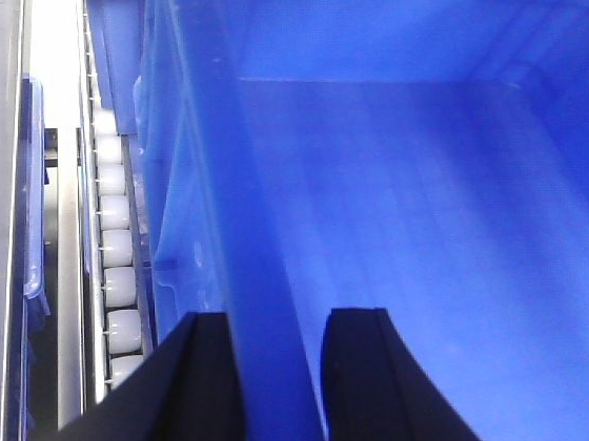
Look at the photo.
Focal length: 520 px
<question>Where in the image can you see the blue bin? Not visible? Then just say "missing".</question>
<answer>(426,228)</answer>
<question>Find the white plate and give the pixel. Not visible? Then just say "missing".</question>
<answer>missing</answer>
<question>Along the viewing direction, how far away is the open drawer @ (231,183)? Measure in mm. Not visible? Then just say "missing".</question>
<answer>missing</answer>
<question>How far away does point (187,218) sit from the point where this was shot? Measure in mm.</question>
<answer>244 mm</answer>
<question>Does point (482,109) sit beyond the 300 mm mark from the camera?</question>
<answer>yes</answer>
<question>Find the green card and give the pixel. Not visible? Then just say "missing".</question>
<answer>missing</answer>
